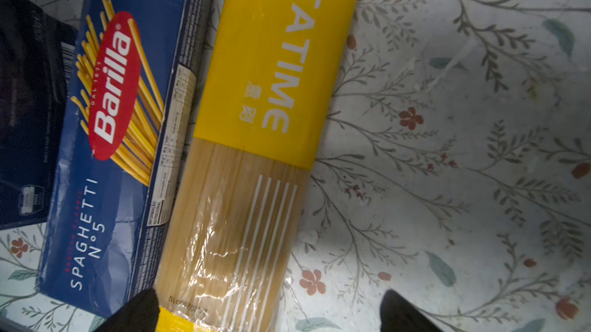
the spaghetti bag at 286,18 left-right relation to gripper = Right.
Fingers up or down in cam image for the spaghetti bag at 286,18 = Up.
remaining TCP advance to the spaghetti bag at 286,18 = 95 mm.
